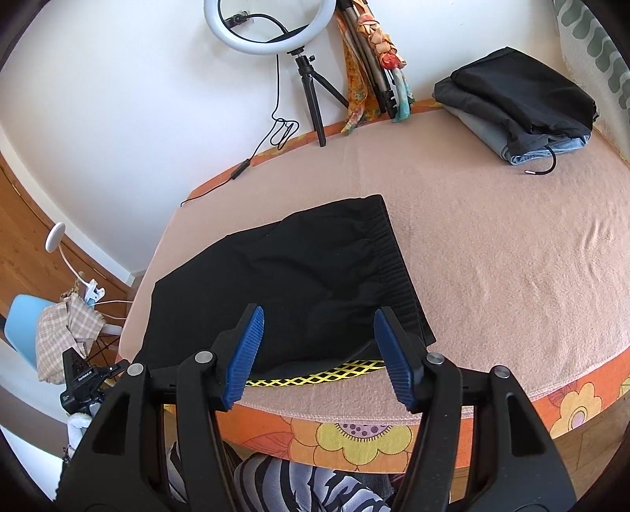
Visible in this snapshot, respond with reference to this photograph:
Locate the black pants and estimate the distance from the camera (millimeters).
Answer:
[291,284], 281 millimeters

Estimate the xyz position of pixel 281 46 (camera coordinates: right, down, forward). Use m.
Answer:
(-0.068, -0.393, 0.346)

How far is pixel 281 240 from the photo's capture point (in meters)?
0.316

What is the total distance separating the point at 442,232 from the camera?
0.249m

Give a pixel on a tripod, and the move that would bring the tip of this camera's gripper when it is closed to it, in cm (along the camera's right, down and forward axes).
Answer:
(309, 84), offset (-1.6, -38.0, 29.4)

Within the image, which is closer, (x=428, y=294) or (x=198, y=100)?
(x=428, y=294)

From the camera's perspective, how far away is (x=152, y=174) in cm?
71.6

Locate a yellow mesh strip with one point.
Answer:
[327, 375]

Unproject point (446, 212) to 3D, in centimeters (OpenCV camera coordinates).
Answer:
(15.7, -4.4, 26.2)

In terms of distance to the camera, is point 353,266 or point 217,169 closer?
point 353,266

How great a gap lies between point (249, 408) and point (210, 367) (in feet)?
0.670

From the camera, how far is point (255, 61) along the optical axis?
1.397 ft

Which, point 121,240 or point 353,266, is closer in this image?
point 353,266

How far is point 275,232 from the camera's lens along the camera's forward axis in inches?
12.99

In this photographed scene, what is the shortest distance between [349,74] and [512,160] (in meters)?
0.384

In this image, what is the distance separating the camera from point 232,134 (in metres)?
0.594

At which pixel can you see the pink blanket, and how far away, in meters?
(491, 256), 0.204 meters

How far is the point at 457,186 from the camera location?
27.5 cm

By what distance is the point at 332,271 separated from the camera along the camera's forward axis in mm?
261

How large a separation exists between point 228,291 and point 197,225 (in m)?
0.299

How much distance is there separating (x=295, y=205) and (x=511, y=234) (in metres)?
0.325
